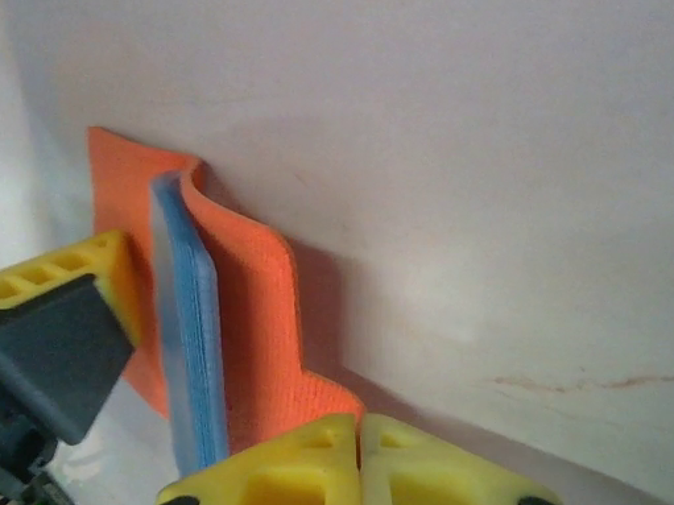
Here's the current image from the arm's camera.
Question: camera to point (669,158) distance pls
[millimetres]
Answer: ~68 millimetres

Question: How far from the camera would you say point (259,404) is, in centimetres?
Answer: ~13.4 centimetres

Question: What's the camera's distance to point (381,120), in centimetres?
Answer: ~10.1 centimetres

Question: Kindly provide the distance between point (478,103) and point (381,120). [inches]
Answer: ~0.8 inches

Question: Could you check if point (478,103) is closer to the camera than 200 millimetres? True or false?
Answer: true

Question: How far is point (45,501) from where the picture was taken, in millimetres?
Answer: ~398 millimetres

